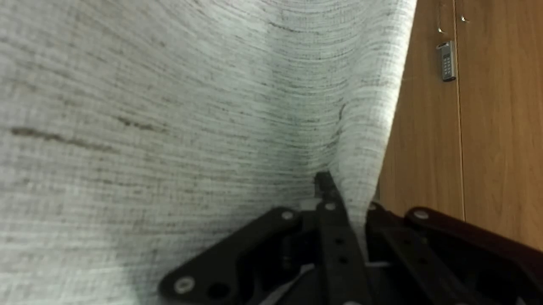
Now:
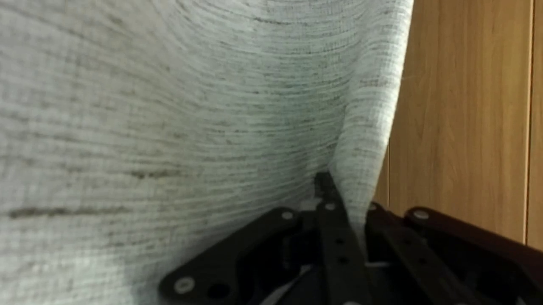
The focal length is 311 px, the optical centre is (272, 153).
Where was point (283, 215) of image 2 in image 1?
on the gripper
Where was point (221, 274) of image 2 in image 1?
on the gripper
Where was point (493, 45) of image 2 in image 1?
out of view
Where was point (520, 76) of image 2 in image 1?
out of view
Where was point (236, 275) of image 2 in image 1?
on the gripper
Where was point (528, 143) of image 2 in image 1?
out of view
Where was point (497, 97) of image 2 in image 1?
out of view
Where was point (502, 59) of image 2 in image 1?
out of view
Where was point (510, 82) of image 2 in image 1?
out of view
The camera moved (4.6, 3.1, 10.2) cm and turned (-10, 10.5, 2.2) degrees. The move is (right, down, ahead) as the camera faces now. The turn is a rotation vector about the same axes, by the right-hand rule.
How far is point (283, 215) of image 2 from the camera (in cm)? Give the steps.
Match in image 1: it moves with the camera, so can't triangulate
Depth by eye ≈ 11.9 cm
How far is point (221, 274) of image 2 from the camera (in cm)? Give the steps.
Match in image 1: it moves with the camera, so can't triangulate
Depth by eye ≈ 9.0 cm
